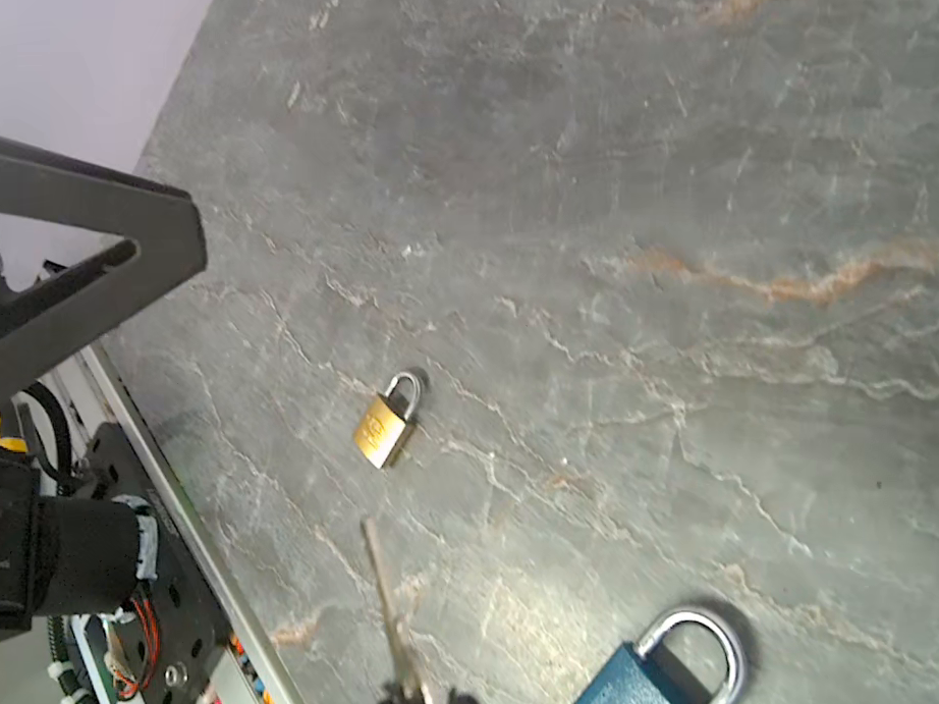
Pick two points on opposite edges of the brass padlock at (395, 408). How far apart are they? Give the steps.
Real span: about 4.6 cm
Opposite edges: (365, 457), (419, 371)
Span in pixels = sqrt((419 - 365)^2 + (457 - 371)^2) = 102 px
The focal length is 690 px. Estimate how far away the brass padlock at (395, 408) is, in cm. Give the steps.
Distance from the camera = focal length * real span / span in pixels = 690 * 4.6 / 102 = 31.1 cm
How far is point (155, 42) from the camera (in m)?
0.567
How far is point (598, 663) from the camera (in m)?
0.246
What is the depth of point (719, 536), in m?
0.230
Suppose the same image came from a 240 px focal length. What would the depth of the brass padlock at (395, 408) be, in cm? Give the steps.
Distance from the camera = focal length * real span / span in pixels = 240 * 4.6 / 102 = 10.8 cm
